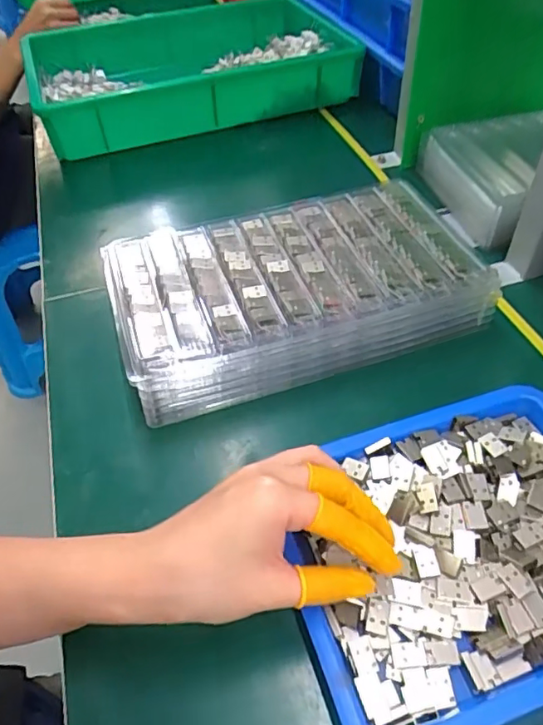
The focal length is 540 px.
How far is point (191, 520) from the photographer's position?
27.3cm

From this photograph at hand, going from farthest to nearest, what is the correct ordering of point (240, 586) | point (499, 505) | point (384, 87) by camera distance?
1. point (384, 87)
2. point (499, 505)
3. point (240, 586)

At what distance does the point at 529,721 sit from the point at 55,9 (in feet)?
3.68

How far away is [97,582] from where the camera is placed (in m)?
0.26

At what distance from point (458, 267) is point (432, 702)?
30.7 cm

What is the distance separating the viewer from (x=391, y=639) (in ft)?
0.98

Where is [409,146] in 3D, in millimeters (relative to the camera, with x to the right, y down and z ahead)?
(160, -250, 632)

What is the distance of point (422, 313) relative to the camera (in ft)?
1.40

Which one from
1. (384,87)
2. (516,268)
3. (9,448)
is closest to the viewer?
(516,268)

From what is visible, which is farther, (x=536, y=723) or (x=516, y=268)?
(x=516, y=268)

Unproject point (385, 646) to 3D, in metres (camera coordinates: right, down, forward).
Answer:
(0.062, 0.154, 0.296)

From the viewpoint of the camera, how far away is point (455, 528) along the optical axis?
330 mm

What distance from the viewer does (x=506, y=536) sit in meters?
0.33

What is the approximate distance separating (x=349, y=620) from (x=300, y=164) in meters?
0.61

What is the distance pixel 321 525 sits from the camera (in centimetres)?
26.7

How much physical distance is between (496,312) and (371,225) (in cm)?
12.9

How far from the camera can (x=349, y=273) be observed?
1.434 feet

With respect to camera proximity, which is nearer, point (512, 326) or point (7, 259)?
point (512, 326)

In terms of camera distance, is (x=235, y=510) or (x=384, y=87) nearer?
(x=235, y=510)

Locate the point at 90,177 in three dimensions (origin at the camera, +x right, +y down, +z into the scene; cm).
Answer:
(-24.3, -24.8, 73.2)

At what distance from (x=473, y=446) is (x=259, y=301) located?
0.617ft

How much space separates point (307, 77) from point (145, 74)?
1.028 ft

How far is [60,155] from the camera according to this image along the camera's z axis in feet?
2.42
